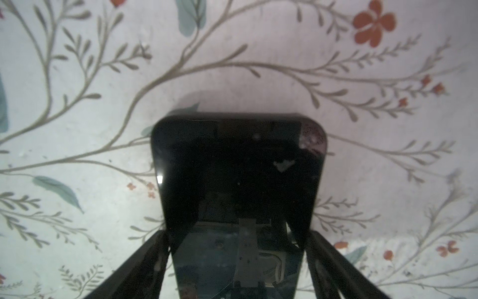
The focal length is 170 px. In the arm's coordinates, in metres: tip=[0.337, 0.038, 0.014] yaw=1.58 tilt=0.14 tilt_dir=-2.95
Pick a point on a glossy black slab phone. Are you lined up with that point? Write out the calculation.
Glossy black slab phone: at (238, 166)
Going straight down, the gripper lands at: (235, 240)
Offset right in the image ≈ 0.001 m
Offset up in the image ≈ 0.047 m
Image right, in the arm's axes = (cos(yaw), sin(yaw)) = (cos(1.58), sin(1.58)) = (-0.009, 1.000)
Image up, in the arm's axes = (-sin(yaw), cos(yaw)) = (-1.000, -0.009)
Move = offset right × image right + offset up × image up = 0.001 × (-0.009, 1.000) + 0.047 × (-1.000, -0.009) = (-0.047, 0.001) m
Target = tip + move = (0.337, 0.038) + (-0.047, 0.001) = (0.290, 0.039) m
Length of the move = √((-0.047)² + 0.001²) = 0.047 m
Lined up (within 0.02 m)? 0.047 ≥ 0.02, so no
